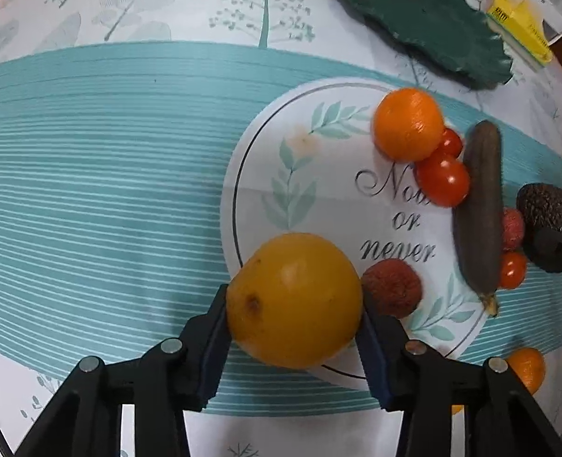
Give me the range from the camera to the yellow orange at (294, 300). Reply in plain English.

The depth of the yellow orange at (294, 300) is 3.4 inches.

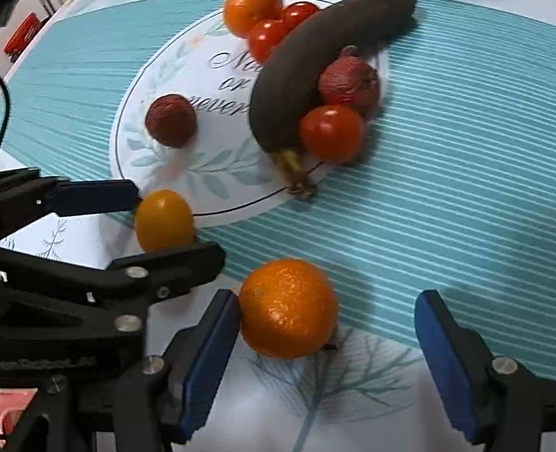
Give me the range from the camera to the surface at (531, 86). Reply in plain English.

The depth of the surface at (531, 86) is 5.8 inches.

